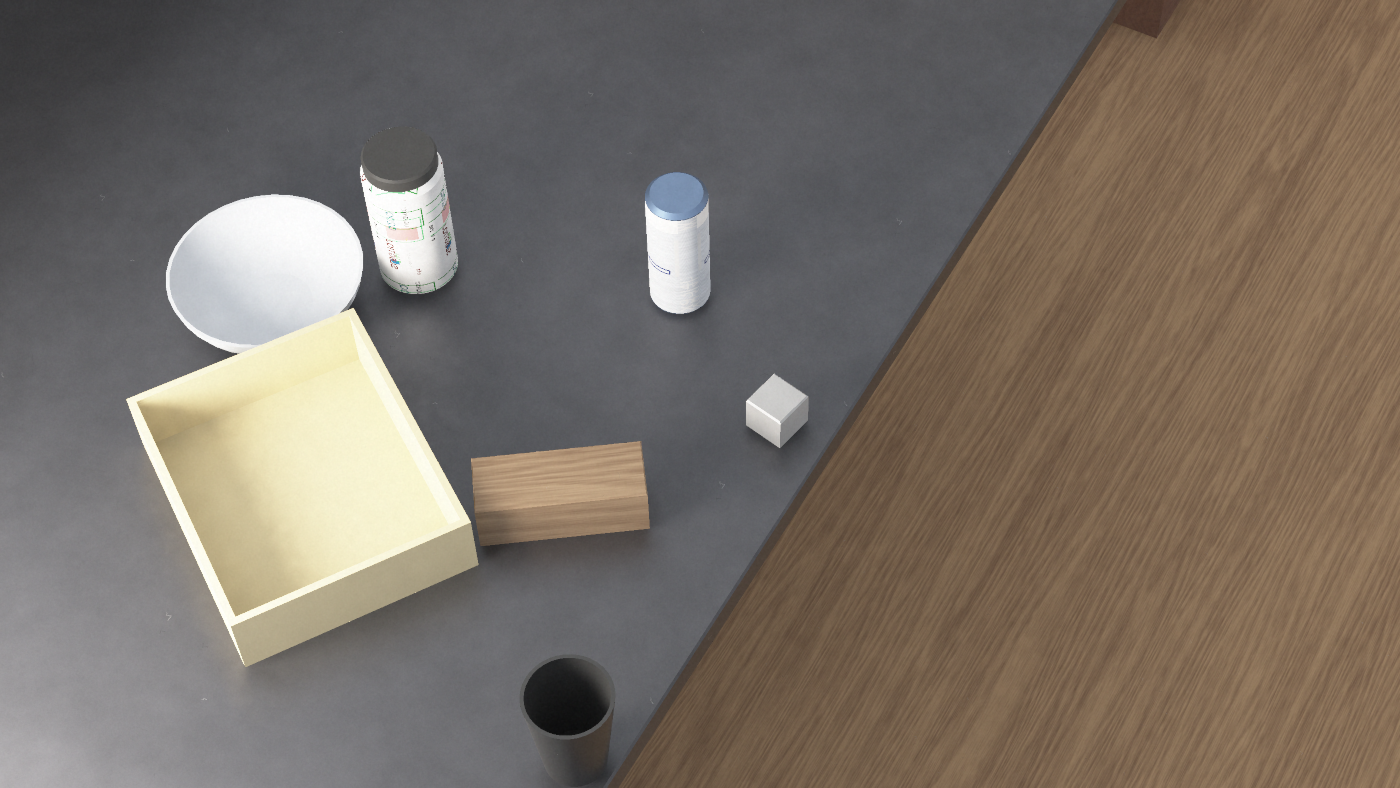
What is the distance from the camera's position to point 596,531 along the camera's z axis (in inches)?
73.28

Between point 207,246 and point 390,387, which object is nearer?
point 390,387

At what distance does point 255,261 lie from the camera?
2.031 metres

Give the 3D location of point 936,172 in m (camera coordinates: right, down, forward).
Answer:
(0.216, -0.202, 2.089)

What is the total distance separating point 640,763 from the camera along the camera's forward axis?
2.415m

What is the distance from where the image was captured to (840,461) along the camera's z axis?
2637mm

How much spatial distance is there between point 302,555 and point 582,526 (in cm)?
22.8

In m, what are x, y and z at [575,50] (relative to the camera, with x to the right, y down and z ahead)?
(-0.119, -0.328, 2.187)

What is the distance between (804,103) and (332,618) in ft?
2.237

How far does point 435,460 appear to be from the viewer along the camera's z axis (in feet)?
6.017

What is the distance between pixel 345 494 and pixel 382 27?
542mm

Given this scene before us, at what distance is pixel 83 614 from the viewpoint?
6.003 ft

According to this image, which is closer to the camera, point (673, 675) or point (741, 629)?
point (673, 675)

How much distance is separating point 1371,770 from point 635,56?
1.069 metres

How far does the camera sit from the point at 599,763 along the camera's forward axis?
1.715 meters

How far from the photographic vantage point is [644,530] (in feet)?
6.125

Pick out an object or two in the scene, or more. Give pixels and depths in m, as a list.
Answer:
- cup (568, 710): 1.737 m

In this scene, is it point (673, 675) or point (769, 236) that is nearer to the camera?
point (673, 675)
